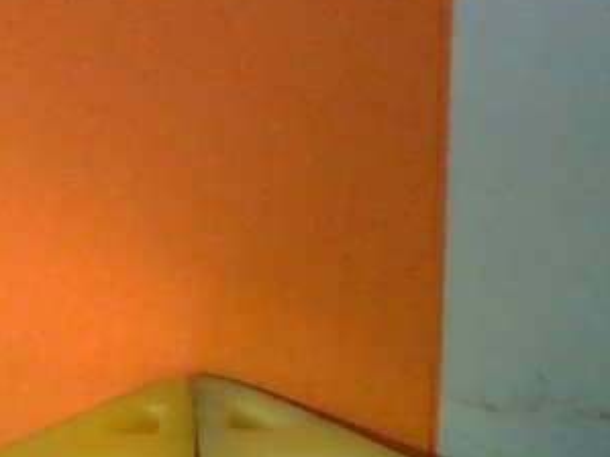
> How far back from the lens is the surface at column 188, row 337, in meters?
I'd say 0.09 m.
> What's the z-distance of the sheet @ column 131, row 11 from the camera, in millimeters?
Its depth is about 76 mm.
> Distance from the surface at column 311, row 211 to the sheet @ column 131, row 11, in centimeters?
That's roughly 3 cm.
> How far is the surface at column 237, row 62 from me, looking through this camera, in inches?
It's about 3 in away.
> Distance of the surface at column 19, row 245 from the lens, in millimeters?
Roughly 104 mm.
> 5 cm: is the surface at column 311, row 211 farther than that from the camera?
yes
